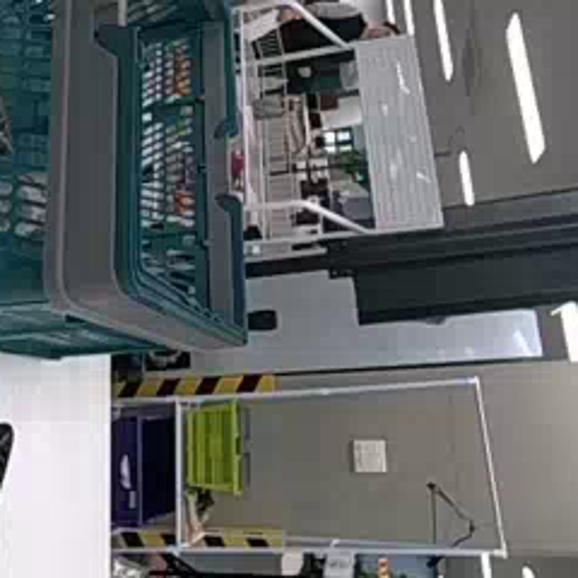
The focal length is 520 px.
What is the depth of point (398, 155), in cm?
161.7
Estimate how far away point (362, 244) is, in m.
1.56
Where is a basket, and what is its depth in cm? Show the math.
Location: (213, 422)
Edge pixels: (214, 405), (214, 490)
Size in the image = 490 − 405 = 85 px
Actual size ≈ 31.0 cm
Depth = focal length × actual size / size in the image = 520 × 31.0 / 85 = 189.6 cm
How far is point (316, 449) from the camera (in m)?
2.19
